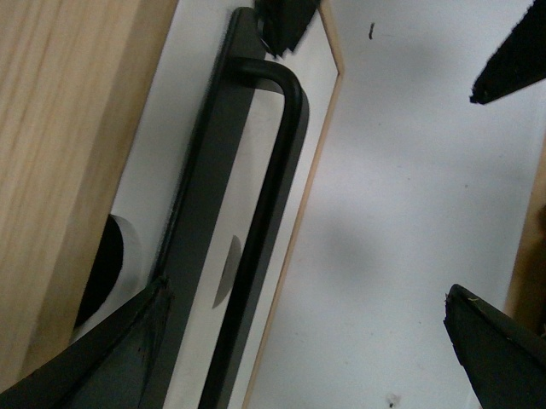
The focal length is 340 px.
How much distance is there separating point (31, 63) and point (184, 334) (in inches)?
4.21

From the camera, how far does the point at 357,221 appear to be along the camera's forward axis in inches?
10.33

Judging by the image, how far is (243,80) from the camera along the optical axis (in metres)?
0.127

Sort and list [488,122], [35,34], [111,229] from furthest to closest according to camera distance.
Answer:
[488,122] → [111,229] → [35,34]

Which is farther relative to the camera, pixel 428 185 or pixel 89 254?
pixel 428 185

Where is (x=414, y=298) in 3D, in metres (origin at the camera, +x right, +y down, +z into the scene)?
(0.101, 0.064, 0.242)

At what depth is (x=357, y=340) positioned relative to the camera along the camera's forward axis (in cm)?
25.0

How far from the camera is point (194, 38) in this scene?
0.105 metres

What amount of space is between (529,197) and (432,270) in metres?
0.081

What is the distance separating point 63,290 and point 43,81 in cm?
4.9

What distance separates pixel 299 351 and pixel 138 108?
0.740ft

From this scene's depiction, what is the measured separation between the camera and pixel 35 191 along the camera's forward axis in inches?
3.04

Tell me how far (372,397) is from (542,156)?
205 millimetres

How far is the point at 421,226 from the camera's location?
248mm

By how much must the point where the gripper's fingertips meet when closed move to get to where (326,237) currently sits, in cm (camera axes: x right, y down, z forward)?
(3.3, 0.0, 16.6)

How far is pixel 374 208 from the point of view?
0.853ft

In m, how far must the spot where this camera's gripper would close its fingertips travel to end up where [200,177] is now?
0.049

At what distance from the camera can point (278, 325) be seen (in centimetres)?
26.9

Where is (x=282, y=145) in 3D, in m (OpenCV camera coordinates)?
(0.003, -0.022, 0.117)

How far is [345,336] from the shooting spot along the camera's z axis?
25.3 centimetres

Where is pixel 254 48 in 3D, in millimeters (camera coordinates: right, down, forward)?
(-7, -61, 129)

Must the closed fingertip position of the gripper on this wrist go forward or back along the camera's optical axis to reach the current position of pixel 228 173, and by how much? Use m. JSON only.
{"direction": "forward", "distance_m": 0.031}

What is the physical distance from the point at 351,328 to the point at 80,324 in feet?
0.669

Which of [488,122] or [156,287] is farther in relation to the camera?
[488,122]

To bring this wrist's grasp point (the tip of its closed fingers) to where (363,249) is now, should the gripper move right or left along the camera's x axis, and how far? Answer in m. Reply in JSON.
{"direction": "right", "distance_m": 0.060}

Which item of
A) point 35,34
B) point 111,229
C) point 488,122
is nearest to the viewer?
point 35,34

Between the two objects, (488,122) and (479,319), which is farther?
(488,122)
